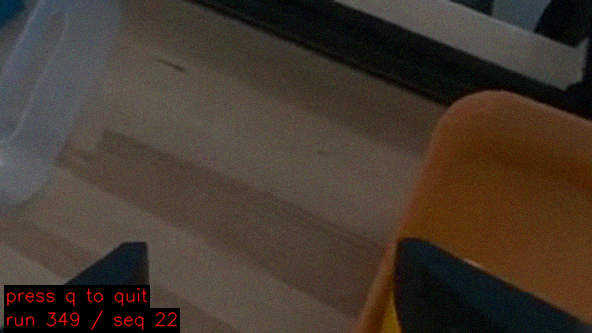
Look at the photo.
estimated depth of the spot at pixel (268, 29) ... 0.312 m
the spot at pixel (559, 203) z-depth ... 0.288 m
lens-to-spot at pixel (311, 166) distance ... 0.302 m
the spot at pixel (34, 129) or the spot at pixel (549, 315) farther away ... The spot at pixel (34, 129)
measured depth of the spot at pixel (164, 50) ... 0.314 m
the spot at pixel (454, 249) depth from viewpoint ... 0.290 m
